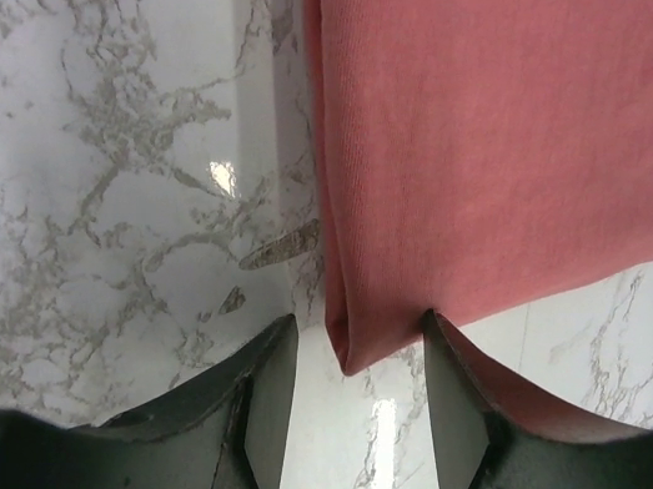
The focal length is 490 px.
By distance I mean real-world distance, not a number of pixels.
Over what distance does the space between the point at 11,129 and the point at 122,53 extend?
2.9 cm

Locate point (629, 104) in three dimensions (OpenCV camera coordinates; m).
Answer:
(0.114, -0.053, 0.177)

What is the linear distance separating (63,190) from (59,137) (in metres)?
0.012

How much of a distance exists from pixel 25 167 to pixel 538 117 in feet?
0.473

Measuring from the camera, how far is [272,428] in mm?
107

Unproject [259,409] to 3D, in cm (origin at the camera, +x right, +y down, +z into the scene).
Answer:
(-1.3, 3.2, 9.4)

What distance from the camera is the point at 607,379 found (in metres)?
0.258

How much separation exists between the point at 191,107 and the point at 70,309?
0.058 metres

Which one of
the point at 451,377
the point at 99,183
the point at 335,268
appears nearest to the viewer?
the point at 451,377

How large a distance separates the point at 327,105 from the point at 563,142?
0.090 metres

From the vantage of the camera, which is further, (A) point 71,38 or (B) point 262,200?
(B) point 262,200

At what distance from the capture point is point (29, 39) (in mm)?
106

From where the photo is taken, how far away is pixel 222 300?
14.1cm

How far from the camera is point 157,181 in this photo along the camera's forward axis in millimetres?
125

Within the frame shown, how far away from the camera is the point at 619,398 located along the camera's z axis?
27.1 cm

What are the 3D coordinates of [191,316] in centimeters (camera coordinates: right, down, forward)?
(-3.7, 2.0, 13.8)

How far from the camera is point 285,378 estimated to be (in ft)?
0.411

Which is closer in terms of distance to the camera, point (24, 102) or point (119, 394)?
point (24, 102)

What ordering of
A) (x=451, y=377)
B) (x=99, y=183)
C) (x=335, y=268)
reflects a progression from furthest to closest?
1. (x=335, y=268)
2. (x=99, y=183)
3. (x=451, y=377)

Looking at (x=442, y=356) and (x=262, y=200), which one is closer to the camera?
(x=442, y=356)

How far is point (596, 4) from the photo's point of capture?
15.6 cm

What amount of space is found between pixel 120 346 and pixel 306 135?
75mm

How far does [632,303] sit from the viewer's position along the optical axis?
0.249 metres
